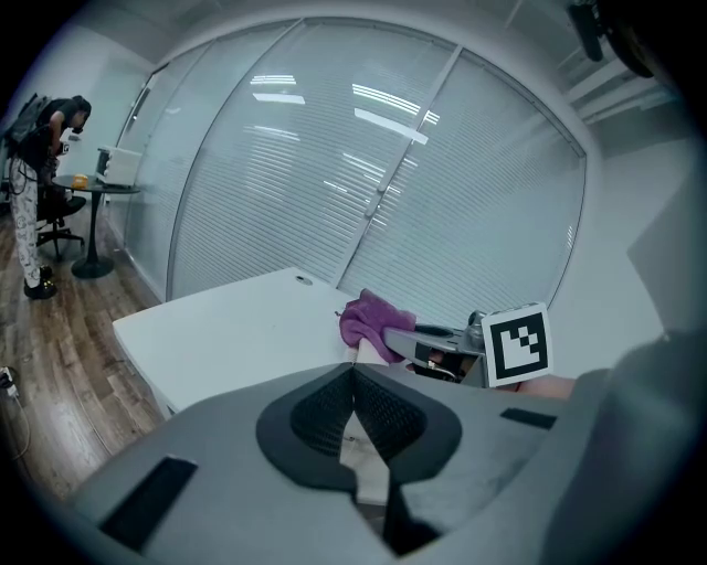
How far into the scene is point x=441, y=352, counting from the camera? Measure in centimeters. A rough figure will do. That's 16 cm.
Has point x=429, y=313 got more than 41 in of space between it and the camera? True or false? False
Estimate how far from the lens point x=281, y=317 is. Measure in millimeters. 327 mm, roughly.
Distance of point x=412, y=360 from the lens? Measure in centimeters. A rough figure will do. About 18 cm.
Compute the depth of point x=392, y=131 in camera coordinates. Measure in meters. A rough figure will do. Somewhere near 0.55 m.
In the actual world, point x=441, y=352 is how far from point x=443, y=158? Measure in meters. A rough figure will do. Roughly 0.76 m in a straight line.
